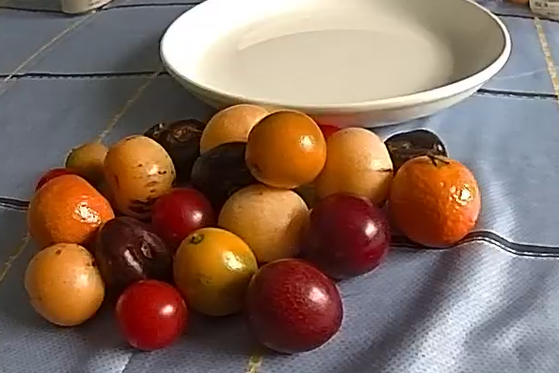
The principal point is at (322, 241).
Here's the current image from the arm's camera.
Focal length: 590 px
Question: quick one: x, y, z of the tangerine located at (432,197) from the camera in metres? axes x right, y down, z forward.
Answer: [0.056, -0.015, 0.273]

